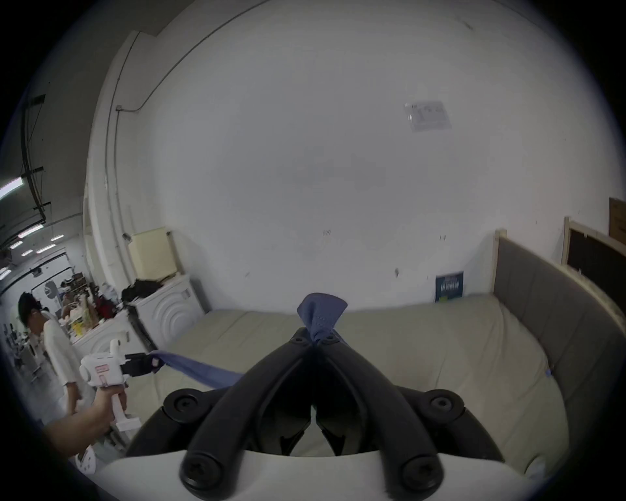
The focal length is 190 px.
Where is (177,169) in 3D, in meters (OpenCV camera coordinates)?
(-1.202, -0.718, 1.254)

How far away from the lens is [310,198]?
3.200 feet

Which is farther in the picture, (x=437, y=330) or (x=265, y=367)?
(x=437, y=330)

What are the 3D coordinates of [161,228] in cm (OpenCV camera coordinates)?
(-141.2, -20.5, 134.9)

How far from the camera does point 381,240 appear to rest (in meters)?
0.919

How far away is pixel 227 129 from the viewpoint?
3.264 ft

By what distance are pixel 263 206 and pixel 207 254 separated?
2.375ft

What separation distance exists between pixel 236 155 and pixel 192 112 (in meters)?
0.743

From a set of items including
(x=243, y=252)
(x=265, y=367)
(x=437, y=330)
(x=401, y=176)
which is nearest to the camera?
(x=265, y=367)

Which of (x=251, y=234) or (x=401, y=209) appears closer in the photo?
(x=401, y=209)

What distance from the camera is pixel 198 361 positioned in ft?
2.465

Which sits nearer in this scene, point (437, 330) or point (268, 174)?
point (437, 330)

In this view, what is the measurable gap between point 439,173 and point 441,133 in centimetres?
21.4

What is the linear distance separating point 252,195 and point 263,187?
96mm

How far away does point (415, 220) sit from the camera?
0.833m

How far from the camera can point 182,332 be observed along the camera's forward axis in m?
1.158

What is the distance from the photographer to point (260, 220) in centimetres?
112.1

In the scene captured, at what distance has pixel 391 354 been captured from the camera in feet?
1.952

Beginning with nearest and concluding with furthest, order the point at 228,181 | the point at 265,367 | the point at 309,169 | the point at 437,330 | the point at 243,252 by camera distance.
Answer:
the point at 265,367, the point at 437,330, the point at 309,169, the point at 228,181, the point at 243,252

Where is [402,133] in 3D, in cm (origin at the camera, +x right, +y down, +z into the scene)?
(43.6, -57.2, 72.3)

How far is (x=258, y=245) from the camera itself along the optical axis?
1.185 metres

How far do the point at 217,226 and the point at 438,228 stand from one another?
142.3cm

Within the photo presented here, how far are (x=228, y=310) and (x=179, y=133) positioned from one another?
1.603m
